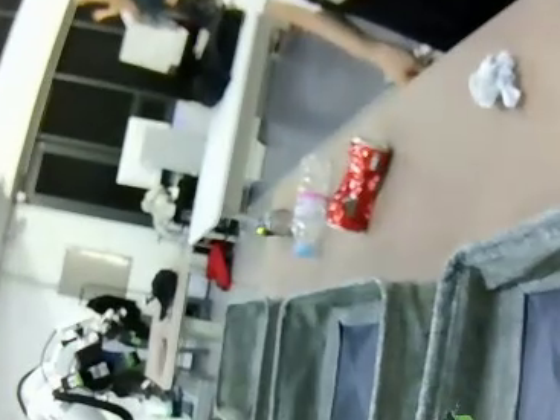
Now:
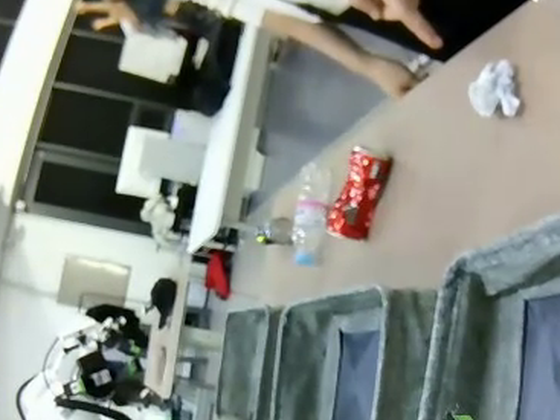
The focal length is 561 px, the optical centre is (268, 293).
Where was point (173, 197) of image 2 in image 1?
[174, 188]
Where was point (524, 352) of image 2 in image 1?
[523, 346]
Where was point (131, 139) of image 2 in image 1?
[132, 130]
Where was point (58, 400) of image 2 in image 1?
[56, 394]
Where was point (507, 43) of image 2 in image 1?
[508, 34]
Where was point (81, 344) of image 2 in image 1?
[79, 336]
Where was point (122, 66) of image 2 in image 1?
[123, 57]
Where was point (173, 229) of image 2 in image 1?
[174, 220]
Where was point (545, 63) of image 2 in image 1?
[546, 54]
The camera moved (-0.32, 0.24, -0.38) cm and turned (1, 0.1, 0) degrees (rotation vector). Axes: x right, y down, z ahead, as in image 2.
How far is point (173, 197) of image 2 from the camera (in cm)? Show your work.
Same point in image 1: (174, 188)
Lens distortion: small
Without the rotation = (174, 188) rotated by (-1, -0.1, 0) degrees = (173, 198)
Disparity in y = 198 − 197 = 1 px, too small to triangulate
Depth ≈ 483.0 cm
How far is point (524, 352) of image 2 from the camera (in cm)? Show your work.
Same point in image 1: (523, 346)
Lens distortion: too large to triangulate
Depth ≈ 42.3 cm
